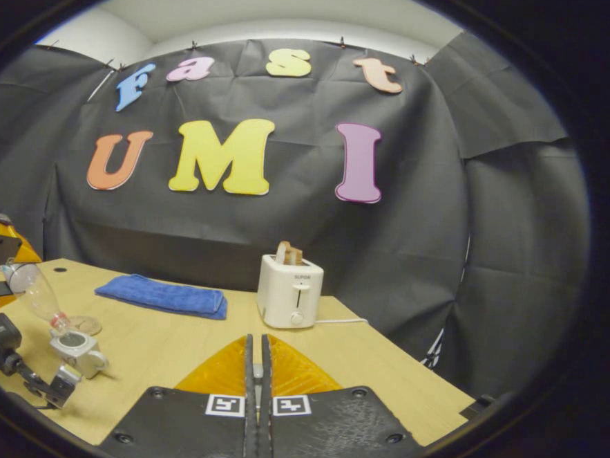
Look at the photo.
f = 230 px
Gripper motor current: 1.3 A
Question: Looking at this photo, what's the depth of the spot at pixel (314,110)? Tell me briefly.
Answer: Relative to the camera, the spot at pixel (314,110) sits at a depth of 730 mm.

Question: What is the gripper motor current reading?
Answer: 1.3 A

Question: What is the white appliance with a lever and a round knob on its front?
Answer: It is a toaster.

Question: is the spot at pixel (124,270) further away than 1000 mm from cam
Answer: no

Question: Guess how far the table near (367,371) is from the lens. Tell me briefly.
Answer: The table near (367,371) appears at a camera distance of 303 mm.

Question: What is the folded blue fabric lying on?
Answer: The folded blue fabric is lying on the table.

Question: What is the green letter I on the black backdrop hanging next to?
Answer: The I is purple, not green; it's next to the yellow M.

